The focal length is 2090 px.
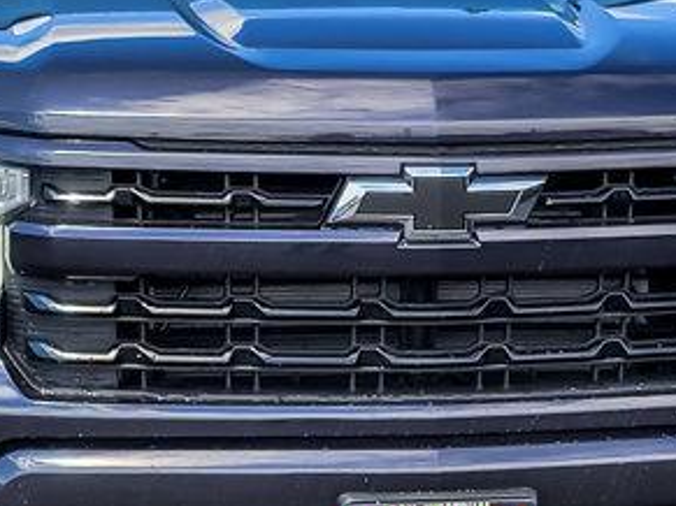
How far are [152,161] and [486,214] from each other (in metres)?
0.55

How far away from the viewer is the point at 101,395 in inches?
134

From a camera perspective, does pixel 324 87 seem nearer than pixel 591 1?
Yes

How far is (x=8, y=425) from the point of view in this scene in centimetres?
338

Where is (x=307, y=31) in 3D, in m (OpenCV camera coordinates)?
(-0.05, -0.39, 3.64)

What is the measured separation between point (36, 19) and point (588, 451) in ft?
4.26

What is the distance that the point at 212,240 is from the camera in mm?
3344

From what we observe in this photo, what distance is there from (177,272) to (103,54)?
1.34 feet

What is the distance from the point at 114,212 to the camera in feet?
11.1

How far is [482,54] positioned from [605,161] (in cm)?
29

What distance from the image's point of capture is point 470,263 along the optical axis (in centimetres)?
338

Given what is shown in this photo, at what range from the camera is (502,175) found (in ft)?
11.2

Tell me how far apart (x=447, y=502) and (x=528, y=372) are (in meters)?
0.27

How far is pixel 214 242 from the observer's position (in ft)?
11.0

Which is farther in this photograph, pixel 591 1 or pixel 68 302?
pixel 591 1

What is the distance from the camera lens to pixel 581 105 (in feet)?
11.3

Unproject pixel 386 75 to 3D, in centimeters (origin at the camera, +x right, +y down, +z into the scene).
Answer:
(8, -29, 343)

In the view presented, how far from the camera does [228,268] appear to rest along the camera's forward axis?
3353 mm

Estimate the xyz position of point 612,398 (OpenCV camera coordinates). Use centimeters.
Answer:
(46, 24, 349)

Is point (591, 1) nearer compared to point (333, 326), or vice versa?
point (333, 326)

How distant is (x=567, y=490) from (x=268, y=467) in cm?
49
